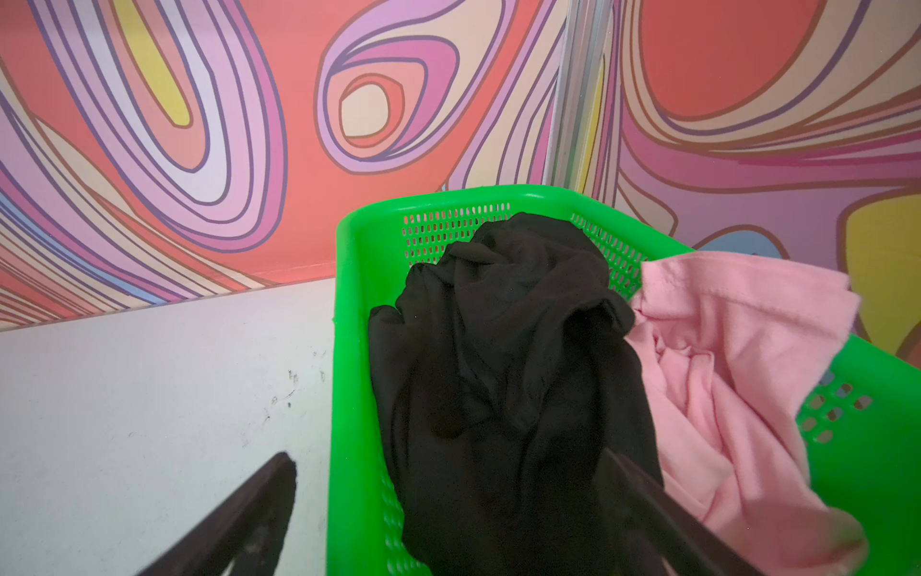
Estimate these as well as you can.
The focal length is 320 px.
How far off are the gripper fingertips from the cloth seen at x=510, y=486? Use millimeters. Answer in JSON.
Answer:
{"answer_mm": 90}
